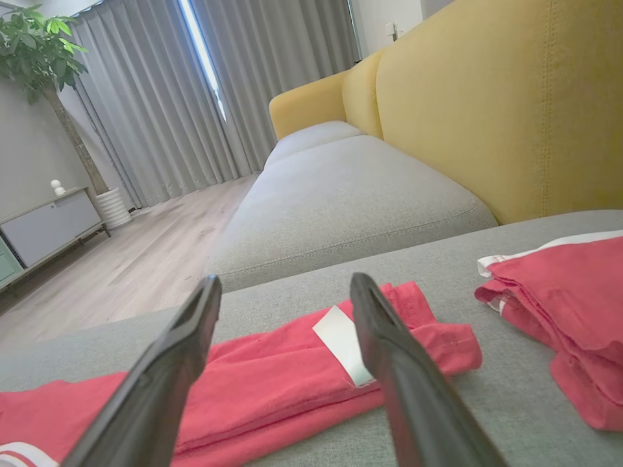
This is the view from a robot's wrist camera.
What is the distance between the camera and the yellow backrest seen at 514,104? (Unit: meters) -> It's roughly 0.50 metres from the lens.
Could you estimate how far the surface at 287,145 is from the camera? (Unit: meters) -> Roughly 1.95 metres.
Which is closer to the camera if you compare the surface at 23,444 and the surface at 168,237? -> The surface at 23,444 is closer to the camera.
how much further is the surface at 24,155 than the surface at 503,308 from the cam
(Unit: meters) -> by 2.21 metres
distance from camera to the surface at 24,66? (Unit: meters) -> That's 2.42 metres.
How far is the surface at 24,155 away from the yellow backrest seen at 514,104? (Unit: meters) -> About 3.34 metres, straight-line.
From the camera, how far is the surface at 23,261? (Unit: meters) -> Looks like 1.89 metres.
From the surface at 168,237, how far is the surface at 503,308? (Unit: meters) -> That's roughly 2.27 metres.
